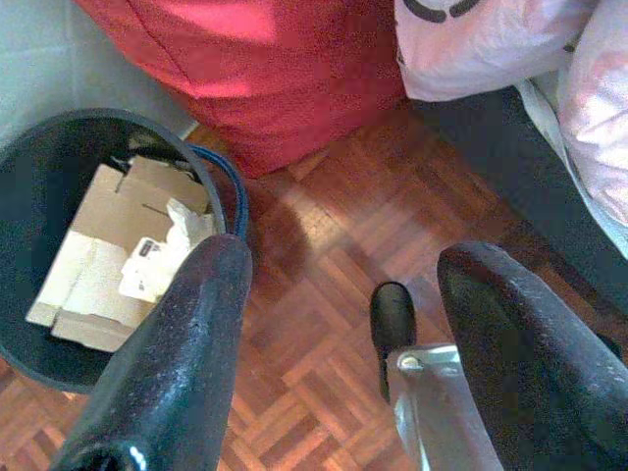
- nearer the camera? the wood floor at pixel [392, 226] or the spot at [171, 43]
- The spot at [171, 43].
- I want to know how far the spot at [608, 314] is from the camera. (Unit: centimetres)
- 61.2 centimetres.
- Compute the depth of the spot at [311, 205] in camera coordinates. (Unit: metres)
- 0.676 metres.
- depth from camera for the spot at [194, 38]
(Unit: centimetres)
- 33.1 centimetres.
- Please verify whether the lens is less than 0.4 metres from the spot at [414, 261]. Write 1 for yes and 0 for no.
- 0
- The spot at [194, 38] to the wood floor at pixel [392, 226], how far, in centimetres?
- 42.8 centimetres.
